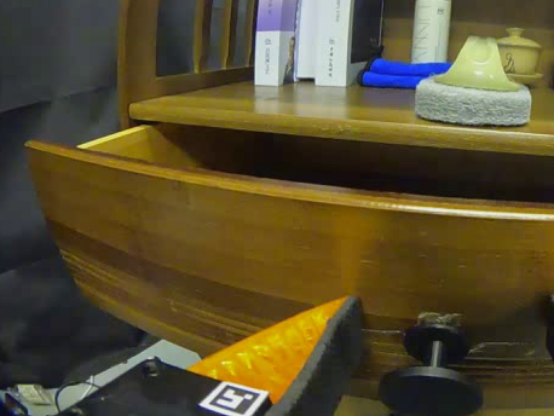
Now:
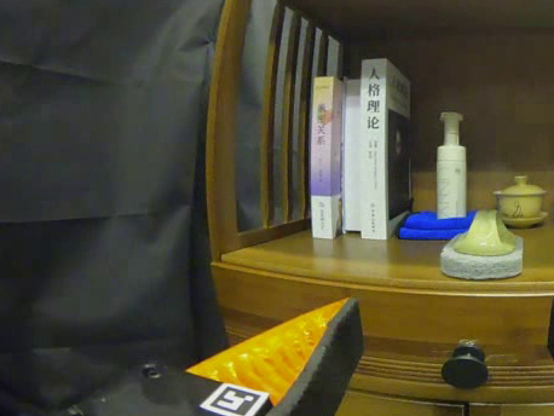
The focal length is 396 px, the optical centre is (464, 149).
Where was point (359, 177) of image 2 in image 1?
[319, 9]
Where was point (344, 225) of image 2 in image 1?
[295, 70]
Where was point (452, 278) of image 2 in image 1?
[432, 122]
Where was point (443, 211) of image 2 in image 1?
[419, 56]
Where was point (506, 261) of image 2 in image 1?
[510, 100]
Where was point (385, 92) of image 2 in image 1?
out of view
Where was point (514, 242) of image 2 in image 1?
[514, 83]
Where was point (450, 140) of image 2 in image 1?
out of view
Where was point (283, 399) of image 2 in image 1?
on the gripper
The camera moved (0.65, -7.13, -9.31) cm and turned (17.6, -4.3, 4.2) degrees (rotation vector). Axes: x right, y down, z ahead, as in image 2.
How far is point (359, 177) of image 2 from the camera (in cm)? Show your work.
In image 1: (319, 9)
Lens distortion: too large to triangulate
Depth ≈ 50.7 cm
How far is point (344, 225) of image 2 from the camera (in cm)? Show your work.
In image 1: (295, 70)
Lens distortion: too large to triangulate
Depth ≈ 51.7 cm
